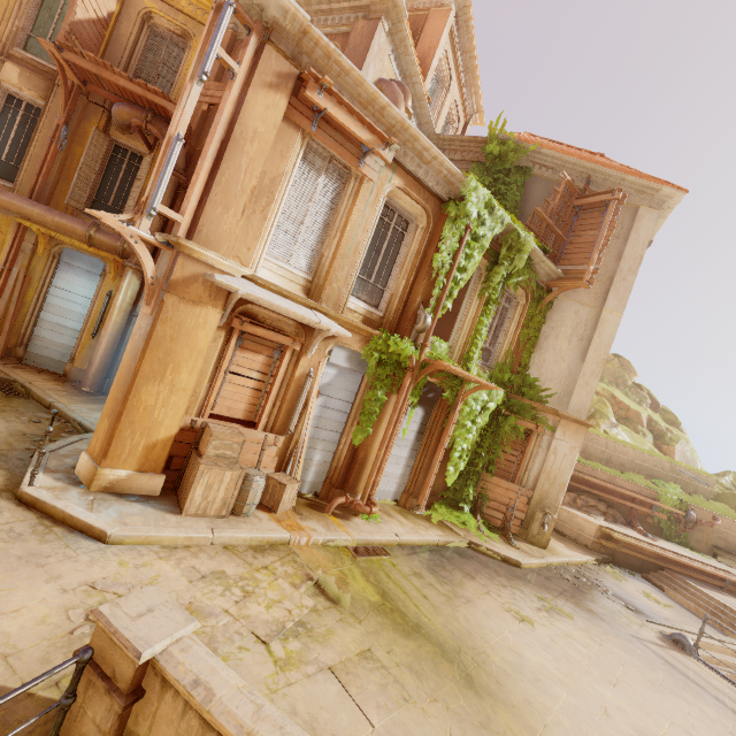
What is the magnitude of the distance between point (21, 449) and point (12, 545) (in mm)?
3197

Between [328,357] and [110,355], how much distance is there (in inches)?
287

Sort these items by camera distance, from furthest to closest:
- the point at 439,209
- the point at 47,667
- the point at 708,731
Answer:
1. the point at 439,209
2. the point at 708,731
3. the point at 47,667

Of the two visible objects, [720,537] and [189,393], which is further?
[720,537]

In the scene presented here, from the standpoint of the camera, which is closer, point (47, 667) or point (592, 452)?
point (47, 667)

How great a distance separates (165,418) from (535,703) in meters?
7.43

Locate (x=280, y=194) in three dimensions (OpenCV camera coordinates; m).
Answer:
(-1.78, -3.50, 7.45)

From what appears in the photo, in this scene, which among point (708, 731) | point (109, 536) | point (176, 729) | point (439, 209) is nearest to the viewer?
point (176, 729)

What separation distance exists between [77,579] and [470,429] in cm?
1009

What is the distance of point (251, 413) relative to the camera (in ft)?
26.6

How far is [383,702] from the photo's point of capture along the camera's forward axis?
174 inches

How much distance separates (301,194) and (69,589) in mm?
7611

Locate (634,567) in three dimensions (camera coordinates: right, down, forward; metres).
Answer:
(10.39, 7.79, 14.36)

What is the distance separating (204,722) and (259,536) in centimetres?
431

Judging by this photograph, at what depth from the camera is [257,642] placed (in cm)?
463

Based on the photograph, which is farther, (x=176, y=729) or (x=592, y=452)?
(x=592, y=452)

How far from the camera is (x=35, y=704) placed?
10.4 feet

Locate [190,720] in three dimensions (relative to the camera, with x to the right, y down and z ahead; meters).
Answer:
(-1.25, 2.48, 2.59)

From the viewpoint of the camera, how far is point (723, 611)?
39.0 feet

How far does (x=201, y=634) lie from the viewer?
14.6 feet

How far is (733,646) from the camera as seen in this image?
414 inches

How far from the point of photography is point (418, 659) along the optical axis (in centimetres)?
536

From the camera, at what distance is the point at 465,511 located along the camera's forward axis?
39.8 feet
